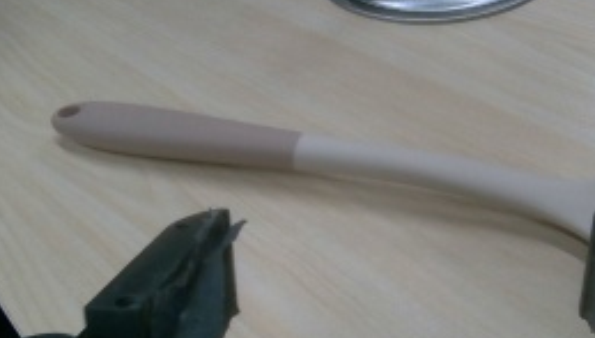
* **the surface at (171,102) distance from viewpoint (metres):** 0.26
* **estimated depth of the surface at (524,175) (metres):** 0.17
* **closest between the surface at (72,194) and the surface at (423,173):** surface at (423,173)
* **3D dist the surface at (423,173) to the surface at (524,175) (metres):** 0.04
* **sensor-to-surface at (8,297) distance (metres):** 0.19
* **sensor-to-surface at (141,226) distance (metres):** 0.20
* **spatial distance the surface at (290,201) to the surface at (171,102) (metres):** 0.10
